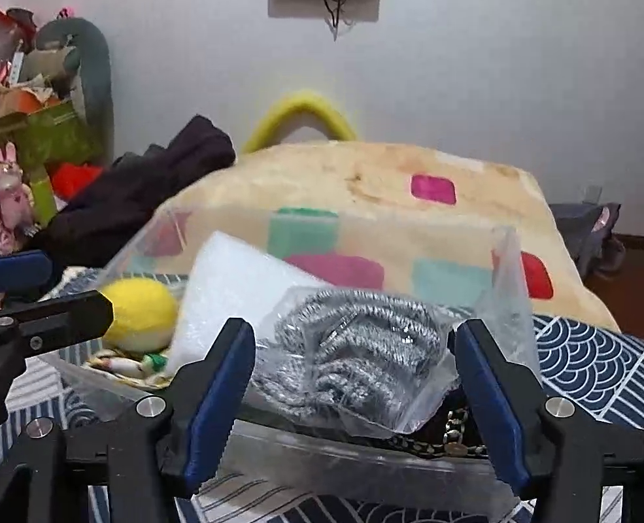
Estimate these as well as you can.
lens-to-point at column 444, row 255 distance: 0.9 feet
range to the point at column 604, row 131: 4.3 feet
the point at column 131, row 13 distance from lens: 4.4 feet
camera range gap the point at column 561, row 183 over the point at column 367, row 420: 4.5 feet
